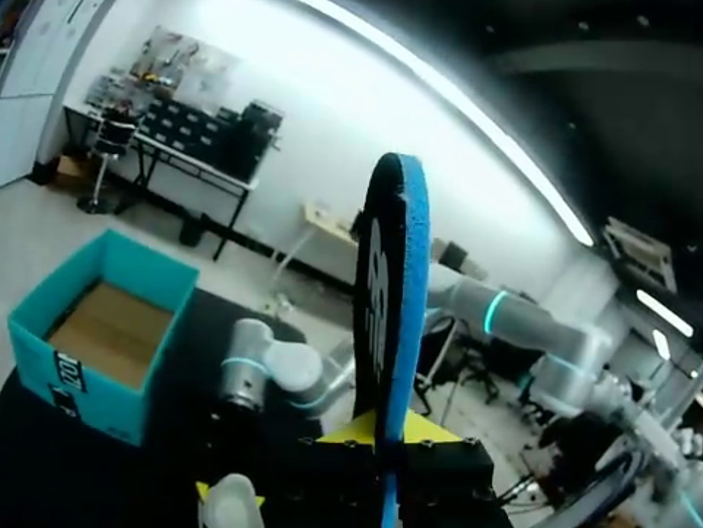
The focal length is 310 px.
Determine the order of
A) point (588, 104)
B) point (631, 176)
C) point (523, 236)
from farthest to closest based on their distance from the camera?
1. point (523, 236)
2. point (631, 176)
3. point (588, 104)

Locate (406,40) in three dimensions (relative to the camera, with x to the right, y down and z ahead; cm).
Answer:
(39.9, -198.7, 218.2)

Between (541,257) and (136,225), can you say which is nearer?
(136,225)

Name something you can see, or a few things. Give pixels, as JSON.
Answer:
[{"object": "insole", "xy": [391, 298]}]

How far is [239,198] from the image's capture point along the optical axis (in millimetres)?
2982

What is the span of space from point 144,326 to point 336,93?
2821 mm

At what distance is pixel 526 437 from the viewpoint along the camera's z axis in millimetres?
2702

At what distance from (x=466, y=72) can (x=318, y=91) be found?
1.47 metres

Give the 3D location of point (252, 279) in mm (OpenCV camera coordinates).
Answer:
(-918, 128, 2767)

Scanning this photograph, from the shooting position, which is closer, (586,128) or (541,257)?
(586,128)

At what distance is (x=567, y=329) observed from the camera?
458 millimetres

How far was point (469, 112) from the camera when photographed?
271.5 centimetres

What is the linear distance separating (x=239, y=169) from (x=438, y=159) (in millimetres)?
2065

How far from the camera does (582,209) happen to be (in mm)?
3276

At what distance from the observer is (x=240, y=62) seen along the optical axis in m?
2.42

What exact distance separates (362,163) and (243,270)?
1.57 metres

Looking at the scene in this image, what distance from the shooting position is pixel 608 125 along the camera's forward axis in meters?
2.14

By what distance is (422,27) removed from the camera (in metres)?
2.30
